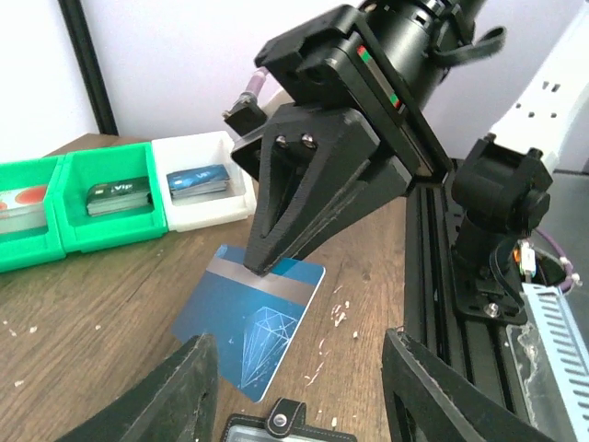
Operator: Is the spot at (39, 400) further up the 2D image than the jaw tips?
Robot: no
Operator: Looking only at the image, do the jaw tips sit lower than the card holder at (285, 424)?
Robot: no
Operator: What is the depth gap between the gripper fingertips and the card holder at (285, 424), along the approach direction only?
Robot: around 4in
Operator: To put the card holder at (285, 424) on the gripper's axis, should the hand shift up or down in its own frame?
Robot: down
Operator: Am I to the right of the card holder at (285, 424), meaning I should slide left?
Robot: yes
